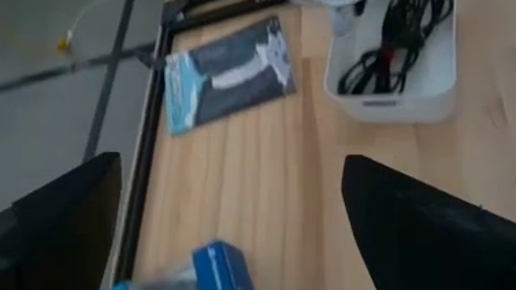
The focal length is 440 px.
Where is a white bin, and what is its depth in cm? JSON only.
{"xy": [423, 104], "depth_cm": 50.1}
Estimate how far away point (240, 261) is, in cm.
54.0
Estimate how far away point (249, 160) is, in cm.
62.7
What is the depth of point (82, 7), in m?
2.778
